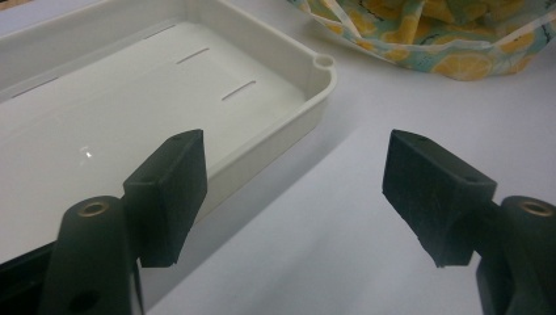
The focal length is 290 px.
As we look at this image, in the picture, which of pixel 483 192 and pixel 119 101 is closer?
pixel 483 192

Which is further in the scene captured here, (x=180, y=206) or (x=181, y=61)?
(x=181, y=61)

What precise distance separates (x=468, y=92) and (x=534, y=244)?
9.09 inches

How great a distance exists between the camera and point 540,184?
193 millimetres

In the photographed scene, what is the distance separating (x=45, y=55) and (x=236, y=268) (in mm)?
231

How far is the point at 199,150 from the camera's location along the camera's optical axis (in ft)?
0.33

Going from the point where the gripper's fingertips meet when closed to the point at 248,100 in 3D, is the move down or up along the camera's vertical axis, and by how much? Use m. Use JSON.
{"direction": "up", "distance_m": 0.041}

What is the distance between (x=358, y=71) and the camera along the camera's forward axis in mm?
257

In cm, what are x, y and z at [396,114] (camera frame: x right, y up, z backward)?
(9.5, 3.4, -22.8)

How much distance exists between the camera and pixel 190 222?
93 mm

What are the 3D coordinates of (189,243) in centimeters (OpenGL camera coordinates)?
(-5.1, -4.9, -16.3)

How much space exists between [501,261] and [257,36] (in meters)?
0.23

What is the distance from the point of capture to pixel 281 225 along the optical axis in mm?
171

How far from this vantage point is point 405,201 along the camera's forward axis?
0.10 m

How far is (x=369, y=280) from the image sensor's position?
154 millimetres

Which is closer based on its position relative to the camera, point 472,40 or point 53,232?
point 53,232

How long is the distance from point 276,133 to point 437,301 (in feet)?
0.41

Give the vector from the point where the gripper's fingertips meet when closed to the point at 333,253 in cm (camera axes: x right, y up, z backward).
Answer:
(2.7, -5.9, -5.4)

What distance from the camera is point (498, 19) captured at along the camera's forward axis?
10.19 inches

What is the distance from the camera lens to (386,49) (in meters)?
0.24

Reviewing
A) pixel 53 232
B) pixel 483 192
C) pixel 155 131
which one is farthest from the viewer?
pixel 155 131

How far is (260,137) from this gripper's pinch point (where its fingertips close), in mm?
59

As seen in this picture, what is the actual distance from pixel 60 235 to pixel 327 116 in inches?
7.47

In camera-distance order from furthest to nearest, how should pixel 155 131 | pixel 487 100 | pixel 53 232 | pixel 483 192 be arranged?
pixel 487 100
pixel 155 131
pixel 53 232
pixel 483 192

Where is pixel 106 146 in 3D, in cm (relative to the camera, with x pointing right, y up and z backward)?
(-12.1, 0.8, -19.9)

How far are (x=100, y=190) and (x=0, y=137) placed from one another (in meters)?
0.09

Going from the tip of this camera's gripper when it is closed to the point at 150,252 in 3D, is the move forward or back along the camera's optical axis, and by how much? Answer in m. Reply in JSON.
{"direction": "back", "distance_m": 0.030}
